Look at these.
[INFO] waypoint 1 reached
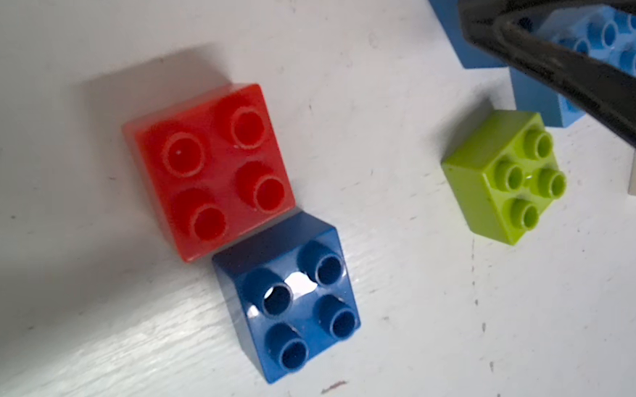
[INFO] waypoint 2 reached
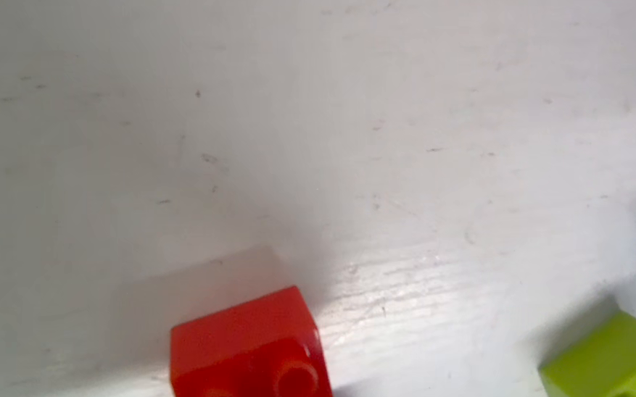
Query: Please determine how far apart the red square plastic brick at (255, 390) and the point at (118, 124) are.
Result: 58 mm.
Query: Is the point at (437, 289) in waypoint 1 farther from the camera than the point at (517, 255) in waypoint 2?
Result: Yes.
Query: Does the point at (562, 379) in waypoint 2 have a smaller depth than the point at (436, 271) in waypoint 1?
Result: Yes.
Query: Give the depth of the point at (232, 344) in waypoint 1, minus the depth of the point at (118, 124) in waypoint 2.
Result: 45 mm.
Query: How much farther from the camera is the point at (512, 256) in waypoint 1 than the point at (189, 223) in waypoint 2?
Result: 90 mm.
